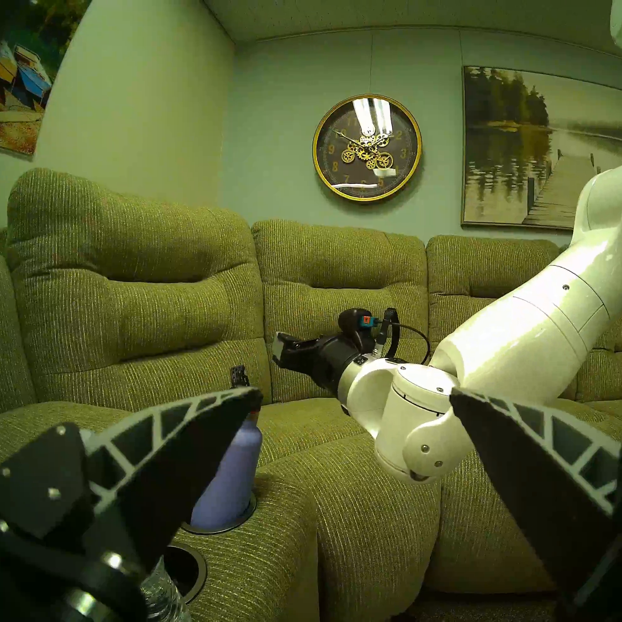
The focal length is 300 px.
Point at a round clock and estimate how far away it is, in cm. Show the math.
Location: (366, 147)
Endpoints: (313, 147), (421, 147)
Apparent size = 421 − 313 = 108 px
Physical size ≈ 59.4 cm
Depth = focal length × physical size ÷ apparent size = 300 × 59.4 ÷ 108 = 165.0 cm
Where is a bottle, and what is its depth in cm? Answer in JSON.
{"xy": [224, 502], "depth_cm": 34.8}
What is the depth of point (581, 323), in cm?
24.1
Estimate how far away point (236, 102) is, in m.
1.754
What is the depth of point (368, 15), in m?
1.505
